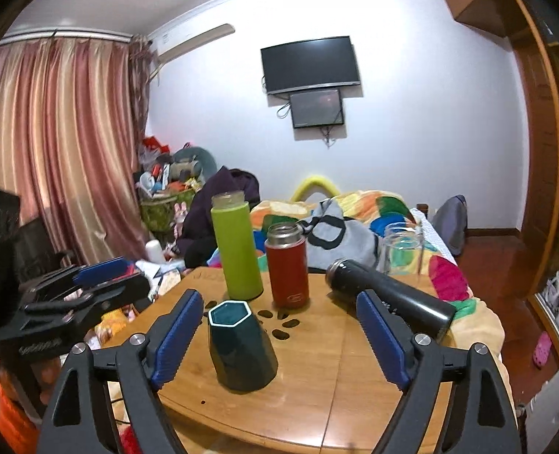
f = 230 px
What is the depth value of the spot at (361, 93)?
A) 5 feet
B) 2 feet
A
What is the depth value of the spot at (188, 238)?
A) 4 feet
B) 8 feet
A
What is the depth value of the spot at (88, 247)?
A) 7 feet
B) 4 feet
B
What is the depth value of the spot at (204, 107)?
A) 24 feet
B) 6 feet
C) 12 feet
B
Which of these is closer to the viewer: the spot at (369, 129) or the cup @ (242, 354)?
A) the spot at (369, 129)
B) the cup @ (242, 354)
B
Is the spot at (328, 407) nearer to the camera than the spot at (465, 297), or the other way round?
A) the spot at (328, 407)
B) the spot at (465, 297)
A
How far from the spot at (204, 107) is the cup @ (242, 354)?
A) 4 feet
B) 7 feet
B
